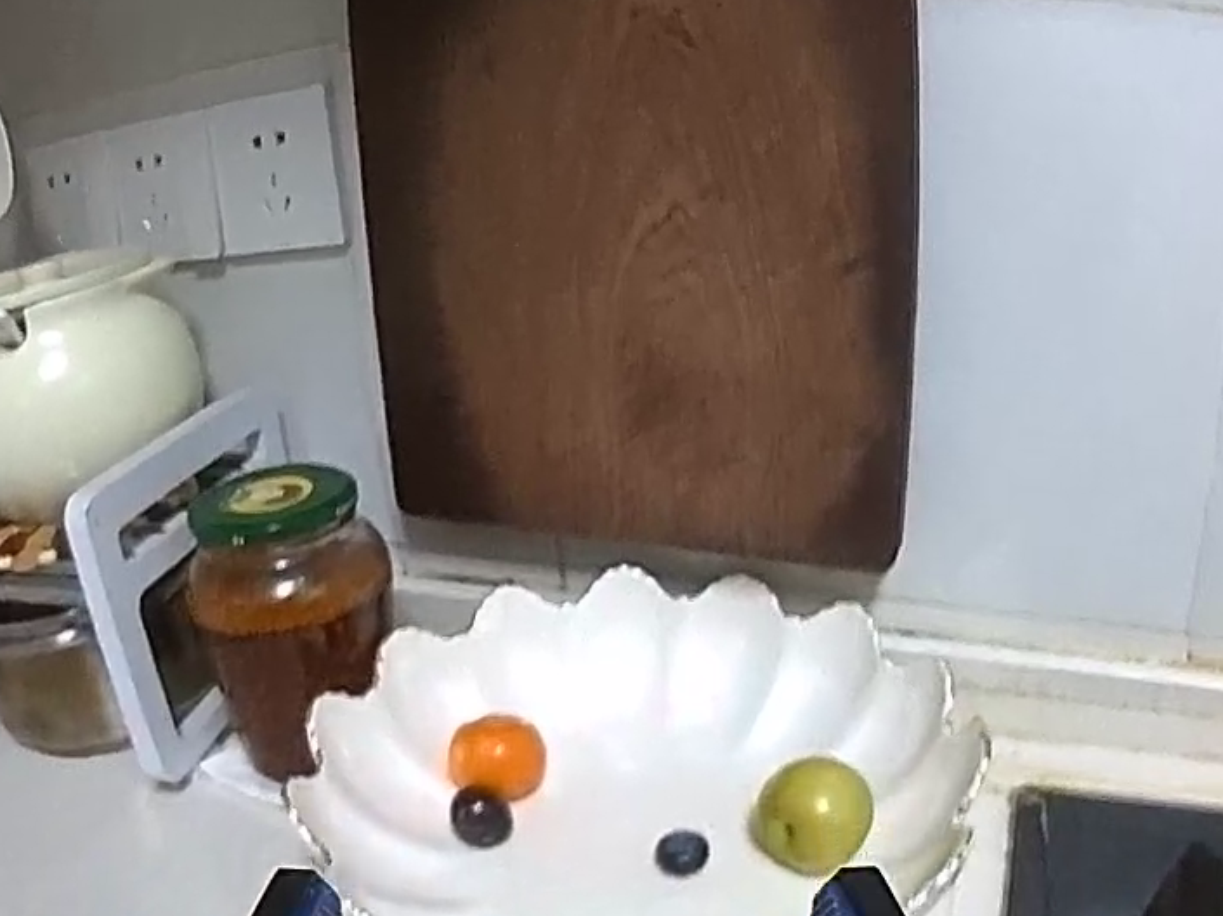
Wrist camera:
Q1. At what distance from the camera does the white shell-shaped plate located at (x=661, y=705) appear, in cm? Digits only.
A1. 54.0

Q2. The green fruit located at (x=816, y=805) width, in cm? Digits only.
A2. 4.6

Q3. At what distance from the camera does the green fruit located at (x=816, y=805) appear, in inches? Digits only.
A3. 16.4

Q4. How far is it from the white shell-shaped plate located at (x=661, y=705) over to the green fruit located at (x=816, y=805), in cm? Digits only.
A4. 13.8

